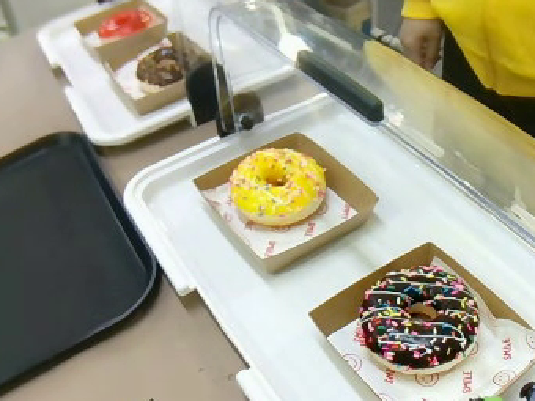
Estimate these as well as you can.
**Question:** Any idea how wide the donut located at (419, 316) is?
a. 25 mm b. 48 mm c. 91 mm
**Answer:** c

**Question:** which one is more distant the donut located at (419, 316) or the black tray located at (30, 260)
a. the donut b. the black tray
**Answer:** b

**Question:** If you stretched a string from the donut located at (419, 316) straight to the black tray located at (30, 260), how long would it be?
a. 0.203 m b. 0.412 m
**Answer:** b

